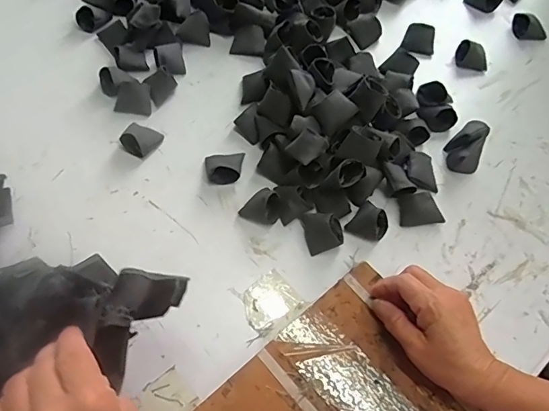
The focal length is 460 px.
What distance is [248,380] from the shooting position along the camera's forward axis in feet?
1.32

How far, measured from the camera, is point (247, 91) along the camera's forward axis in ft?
1.80

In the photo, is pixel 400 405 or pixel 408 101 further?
pixel 408 101

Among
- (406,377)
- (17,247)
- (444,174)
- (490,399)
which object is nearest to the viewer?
(490,399)

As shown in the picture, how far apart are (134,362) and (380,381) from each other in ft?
0.73

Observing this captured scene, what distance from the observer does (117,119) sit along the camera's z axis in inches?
21.60

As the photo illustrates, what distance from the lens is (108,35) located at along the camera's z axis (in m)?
0.61

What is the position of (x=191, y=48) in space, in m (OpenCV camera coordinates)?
(-0.108, -0.205, 0.599)

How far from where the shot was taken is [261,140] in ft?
1.73

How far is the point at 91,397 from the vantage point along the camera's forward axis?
0.831 ft

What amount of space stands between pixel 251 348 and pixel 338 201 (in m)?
0.17

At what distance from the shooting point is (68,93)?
57.3cm

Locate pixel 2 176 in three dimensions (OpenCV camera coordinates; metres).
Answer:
(-0.298, -0.032, 0.504)

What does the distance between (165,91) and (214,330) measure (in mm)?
302

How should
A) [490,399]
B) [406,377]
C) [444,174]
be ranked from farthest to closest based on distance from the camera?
1. [444,174]
2. [406,377]
3. [490,399]

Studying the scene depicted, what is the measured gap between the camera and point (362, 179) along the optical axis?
1.540 feet

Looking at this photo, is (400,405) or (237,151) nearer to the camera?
(400,405)

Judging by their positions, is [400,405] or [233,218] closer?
[400,405]

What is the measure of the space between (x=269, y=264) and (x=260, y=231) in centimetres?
3.9

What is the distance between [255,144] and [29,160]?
0.26 m

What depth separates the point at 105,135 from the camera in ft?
1.77

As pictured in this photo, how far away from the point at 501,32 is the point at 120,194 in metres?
0.54

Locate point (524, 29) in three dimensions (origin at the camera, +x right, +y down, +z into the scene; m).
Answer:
(0.329, -0.232, 0.606)
